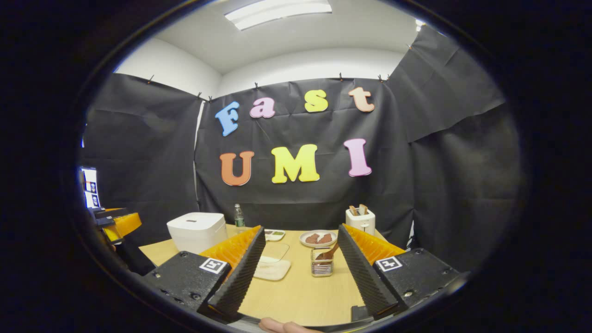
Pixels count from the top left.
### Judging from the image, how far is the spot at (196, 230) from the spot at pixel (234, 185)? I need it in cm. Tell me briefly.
Straight line: 65.2 centimeters.

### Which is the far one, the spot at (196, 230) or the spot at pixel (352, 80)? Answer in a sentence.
The spot at pixel (352, 80), it's more distant.

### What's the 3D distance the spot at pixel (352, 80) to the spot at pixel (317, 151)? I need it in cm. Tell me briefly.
Looks like 88.4 centimeters.

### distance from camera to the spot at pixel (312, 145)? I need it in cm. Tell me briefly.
Maybe 107.9 centimeters.

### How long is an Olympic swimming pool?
An Olympic swimming pool is 50 metres long.

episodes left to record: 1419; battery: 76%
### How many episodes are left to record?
1419 episodes

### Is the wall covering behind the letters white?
No, the covering behind the letters is black.

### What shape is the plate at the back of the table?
Round

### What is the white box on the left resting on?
The wooden table

